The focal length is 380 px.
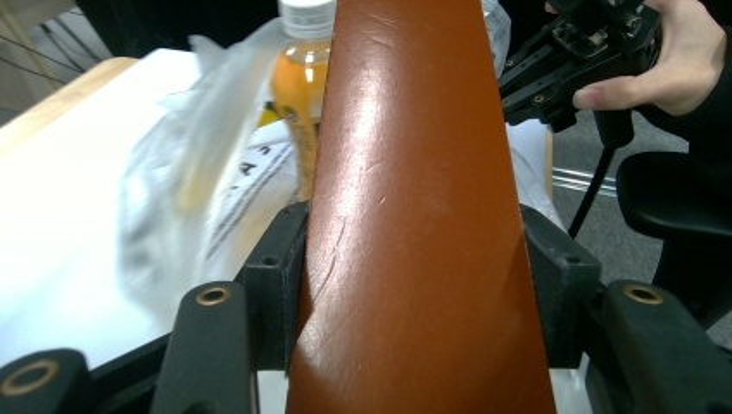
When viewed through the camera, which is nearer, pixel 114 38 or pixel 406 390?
pixel 406 390

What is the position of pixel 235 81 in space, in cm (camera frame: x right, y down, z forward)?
(-7.1, -6.8, 20.1)

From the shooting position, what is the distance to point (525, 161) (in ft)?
1.05

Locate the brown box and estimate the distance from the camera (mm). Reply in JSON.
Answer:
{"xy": [415, 214], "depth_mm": 89}

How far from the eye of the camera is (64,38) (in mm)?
1405

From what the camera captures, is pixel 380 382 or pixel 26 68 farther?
pixel 26 68

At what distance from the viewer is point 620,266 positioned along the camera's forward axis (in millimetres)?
967

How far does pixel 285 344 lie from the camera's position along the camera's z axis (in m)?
0.07

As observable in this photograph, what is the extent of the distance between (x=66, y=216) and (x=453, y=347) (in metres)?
0.36

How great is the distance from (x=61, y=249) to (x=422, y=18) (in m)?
0.32

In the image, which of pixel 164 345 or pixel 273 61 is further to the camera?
pixel 273 61

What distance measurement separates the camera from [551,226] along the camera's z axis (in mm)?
90

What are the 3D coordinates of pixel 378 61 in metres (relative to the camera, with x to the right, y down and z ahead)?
(0.004, -0.050, 0.127)

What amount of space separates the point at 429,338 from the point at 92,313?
0.889 ft

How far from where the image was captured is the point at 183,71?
45.9cm

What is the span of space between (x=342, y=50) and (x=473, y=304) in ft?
0.33

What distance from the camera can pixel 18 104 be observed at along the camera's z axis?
4.733ft

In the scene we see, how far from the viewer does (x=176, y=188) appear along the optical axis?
0.564ft
